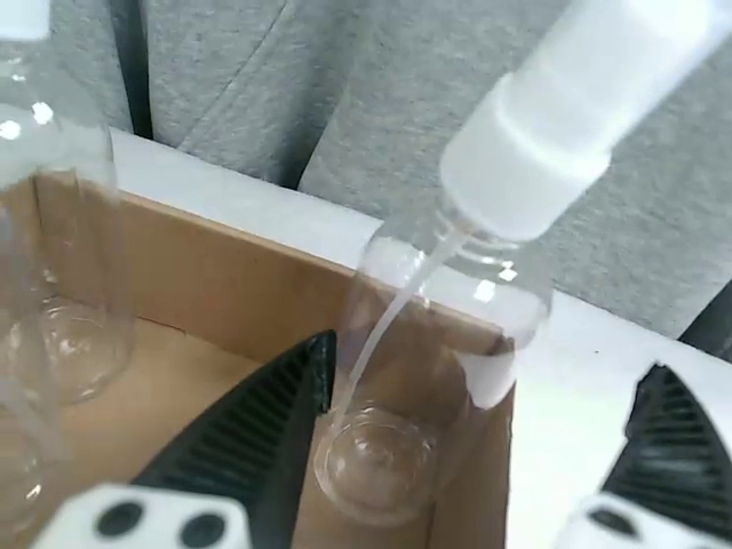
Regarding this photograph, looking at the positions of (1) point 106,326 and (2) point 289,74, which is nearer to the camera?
(1) point 106,326

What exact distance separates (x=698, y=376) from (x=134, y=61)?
1.099ft

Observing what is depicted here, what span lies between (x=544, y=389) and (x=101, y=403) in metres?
0.166

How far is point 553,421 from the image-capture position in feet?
0.671

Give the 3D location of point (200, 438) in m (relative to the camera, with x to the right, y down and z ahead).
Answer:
(-0.029, 0.027, 0.086)

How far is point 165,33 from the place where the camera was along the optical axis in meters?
0.248

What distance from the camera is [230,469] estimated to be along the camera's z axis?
8.9cm

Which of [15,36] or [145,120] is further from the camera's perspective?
[145,120]

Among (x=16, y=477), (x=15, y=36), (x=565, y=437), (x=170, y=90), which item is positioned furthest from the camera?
(x=170, y=90)

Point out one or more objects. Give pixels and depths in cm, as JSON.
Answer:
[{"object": "brown cardboard box", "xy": [230, 276], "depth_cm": 16.6}]

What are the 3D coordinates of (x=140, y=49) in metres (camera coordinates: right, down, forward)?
(-0.130, -0.124, 0.286)

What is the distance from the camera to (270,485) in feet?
0.298

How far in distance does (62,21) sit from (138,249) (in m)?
0.177

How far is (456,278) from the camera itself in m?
0.104

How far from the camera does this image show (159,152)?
0.885ft

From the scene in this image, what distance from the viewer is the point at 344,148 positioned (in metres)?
0.246

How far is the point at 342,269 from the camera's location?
0.512 ft

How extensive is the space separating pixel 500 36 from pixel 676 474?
0.531ft
